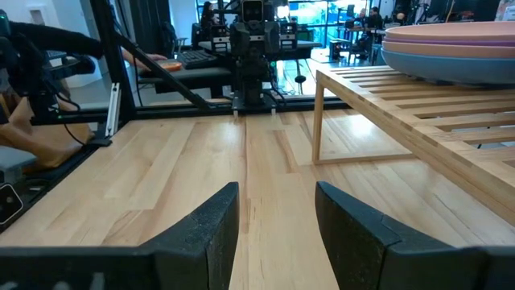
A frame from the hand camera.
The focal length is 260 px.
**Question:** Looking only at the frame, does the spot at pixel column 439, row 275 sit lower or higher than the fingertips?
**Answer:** lower

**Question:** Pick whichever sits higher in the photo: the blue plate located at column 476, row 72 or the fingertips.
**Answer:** the blue plate located at column 476, row 72

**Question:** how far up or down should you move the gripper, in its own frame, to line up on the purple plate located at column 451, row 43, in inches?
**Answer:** up 2.5

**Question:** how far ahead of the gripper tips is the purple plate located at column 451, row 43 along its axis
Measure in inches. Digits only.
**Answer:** 7.0

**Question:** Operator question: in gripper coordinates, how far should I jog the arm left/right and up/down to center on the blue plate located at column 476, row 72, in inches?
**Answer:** right 8.1, then up 1.4

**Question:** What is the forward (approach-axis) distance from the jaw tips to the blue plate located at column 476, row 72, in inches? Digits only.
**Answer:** 6.6

